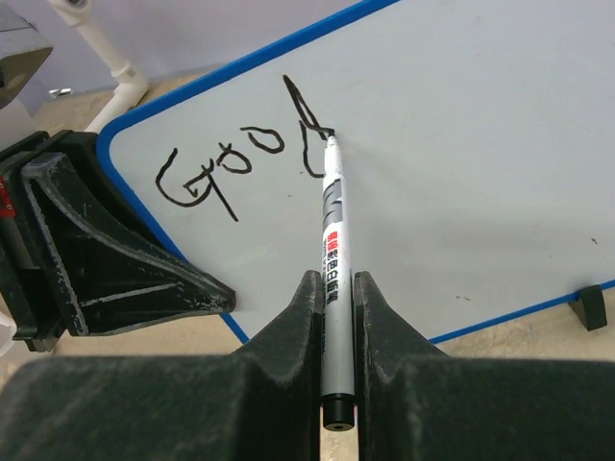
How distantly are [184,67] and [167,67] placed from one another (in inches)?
1.20

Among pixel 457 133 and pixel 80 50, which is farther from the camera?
pixel 80 50

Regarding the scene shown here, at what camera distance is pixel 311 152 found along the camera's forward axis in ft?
0.67

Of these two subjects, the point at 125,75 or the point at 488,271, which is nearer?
the point at 488,271

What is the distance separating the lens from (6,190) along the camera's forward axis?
7.41 inches

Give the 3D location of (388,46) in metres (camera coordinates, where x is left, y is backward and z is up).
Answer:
(-0.035, -0.178, 0.079)

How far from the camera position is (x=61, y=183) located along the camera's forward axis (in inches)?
7.83

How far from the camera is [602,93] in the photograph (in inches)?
7.27

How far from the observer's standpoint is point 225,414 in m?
0.04

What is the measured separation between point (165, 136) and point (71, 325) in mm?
114

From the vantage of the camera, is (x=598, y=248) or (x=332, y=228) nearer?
(x=332, y=228)

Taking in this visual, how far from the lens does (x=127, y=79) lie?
0.63 metres

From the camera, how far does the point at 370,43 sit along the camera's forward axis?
0.582 feet

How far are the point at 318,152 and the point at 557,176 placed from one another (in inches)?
4.97

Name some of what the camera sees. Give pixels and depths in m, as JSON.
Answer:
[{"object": "marker", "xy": [334, 240], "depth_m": 0.150}, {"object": "whiteboard", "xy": [526, 145], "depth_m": 0.199}]

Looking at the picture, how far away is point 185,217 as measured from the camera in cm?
22.7

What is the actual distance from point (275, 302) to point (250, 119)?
11.3 centimetres

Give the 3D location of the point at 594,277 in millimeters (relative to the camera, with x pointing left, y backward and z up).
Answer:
(-179, -243, -29)
